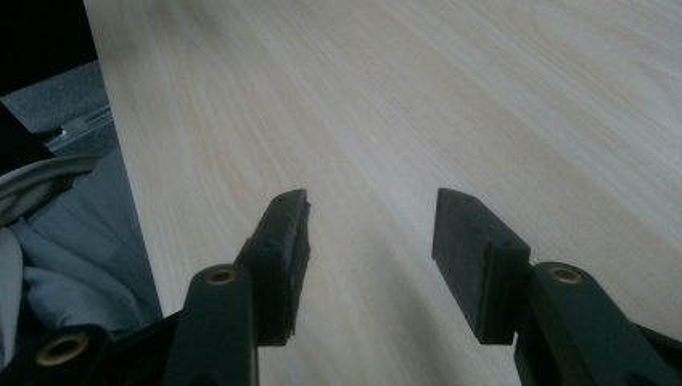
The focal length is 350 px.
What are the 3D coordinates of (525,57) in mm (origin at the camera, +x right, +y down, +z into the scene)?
(102, -75, 191)

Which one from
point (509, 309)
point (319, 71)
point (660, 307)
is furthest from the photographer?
point (319, 71)

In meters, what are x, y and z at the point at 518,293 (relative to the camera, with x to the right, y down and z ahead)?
(0.036, 0.020, 0.071)

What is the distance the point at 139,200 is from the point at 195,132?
0.049 metres

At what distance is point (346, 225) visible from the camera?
15.9 cm

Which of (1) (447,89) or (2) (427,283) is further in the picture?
(1) (447,89)

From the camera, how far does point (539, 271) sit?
67 mm

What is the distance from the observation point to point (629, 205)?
0.467 ft

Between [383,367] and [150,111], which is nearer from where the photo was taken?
[383,367]

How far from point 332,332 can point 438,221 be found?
0.222 ft

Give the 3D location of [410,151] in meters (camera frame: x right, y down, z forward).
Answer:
(0.035, -0.020, 0.173)

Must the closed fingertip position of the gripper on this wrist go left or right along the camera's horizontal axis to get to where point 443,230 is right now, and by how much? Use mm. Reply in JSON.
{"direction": "right", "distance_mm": 19}

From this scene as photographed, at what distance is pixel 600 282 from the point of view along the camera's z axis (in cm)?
13.0

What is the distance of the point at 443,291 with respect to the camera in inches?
5.42

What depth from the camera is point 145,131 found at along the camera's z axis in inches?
8.33

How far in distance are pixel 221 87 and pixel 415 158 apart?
0.132 m

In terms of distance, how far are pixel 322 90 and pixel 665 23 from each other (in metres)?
0.187

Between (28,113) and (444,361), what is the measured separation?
4.518 feet

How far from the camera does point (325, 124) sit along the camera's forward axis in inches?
7.52

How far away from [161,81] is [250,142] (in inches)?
3.68

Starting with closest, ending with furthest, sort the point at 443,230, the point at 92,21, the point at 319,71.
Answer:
1. the point at 443,230
2. the point at 319,71
3. the point at 92,21

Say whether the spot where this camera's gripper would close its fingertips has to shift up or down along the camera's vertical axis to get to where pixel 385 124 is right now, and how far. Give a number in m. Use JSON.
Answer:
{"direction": "up", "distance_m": 0.042}

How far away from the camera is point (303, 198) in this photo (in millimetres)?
99

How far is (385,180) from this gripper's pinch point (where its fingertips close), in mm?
58

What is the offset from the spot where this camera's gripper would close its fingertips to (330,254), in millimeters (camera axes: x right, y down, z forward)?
(-13, 21, 41)

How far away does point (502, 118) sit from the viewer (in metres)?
0.174
